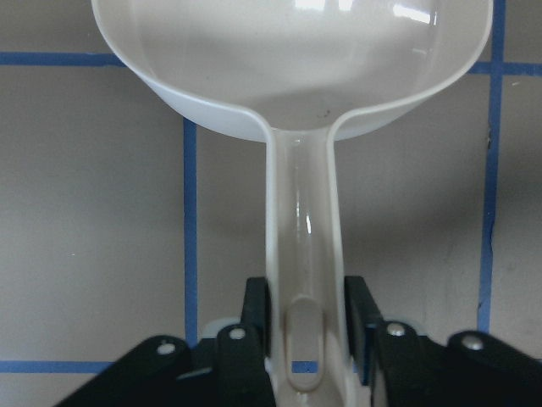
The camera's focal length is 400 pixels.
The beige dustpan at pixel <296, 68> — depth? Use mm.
I'd estimate 237 mm.

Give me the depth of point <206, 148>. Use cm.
The camera is 30.4 cm from point <206, 148>.

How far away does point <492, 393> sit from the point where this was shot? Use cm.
Roughly 9.4 cm from the viewpoint.

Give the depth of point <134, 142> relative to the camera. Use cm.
About 30.2 cm.

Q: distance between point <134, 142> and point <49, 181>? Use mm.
About 71 mm.

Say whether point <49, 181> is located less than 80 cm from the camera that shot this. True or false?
true

